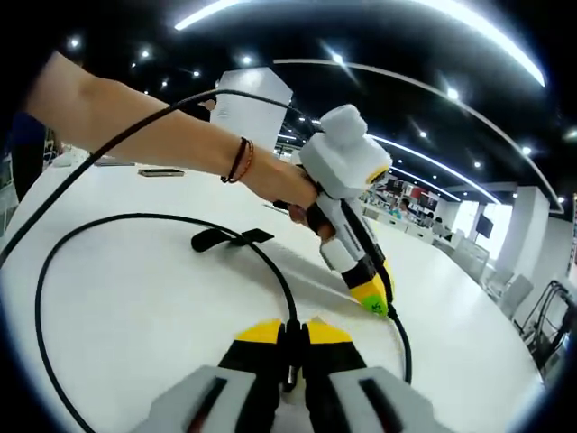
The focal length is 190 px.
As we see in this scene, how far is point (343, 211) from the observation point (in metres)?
0.187

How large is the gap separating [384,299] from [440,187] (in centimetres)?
701.3

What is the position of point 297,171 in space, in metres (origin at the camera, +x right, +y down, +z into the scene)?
(0.007, -0.055, 0.175)

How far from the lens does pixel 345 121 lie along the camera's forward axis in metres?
0.131

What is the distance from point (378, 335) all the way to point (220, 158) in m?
0.214

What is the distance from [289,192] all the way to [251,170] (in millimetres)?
43

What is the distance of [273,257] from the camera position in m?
0.222

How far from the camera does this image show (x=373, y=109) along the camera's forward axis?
118.92 inches

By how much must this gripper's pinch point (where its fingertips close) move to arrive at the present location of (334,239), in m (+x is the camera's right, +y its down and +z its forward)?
(0.025, -0.047, 0.029)

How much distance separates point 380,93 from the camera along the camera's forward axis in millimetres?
2364

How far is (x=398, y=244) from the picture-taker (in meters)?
0.538

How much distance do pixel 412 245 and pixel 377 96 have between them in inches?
128.87

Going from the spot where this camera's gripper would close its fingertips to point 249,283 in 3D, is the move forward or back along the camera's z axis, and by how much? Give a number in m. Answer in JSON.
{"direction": "forward", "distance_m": 0.032}

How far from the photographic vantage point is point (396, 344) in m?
0.123

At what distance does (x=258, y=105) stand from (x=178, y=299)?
309.8cm

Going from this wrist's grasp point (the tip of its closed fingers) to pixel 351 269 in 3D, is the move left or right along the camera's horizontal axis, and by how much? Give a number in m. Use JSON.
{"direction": "right", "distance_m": 0.042}

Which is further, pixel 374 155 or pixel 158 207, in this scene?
pixel 158 207

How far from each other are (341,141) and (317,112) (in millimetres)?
4861

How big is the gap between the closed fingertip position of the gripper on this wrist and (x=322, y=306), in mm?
38

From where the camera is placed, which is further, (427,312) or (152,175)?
(152,175)

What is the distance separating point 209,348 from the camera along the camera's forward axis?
85 mm

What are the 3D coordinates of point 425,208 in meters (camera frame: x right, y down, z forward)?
(3.378, -0.526, 3.848)

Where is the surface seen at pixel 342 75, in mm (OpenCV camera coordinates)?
(846, -2531, 2257)

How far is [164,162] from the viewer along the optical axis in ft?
0.470

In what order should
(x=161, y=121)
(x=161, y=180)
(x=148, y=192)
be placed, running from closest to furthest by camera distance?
(x=161, y=121)
(x=148, y=192)
(x=161, y=180)

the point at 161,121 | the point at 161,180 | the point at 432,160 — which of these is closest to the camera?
the point at 161,121

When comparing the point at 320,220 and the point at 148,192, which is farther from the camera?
the point at 148,192
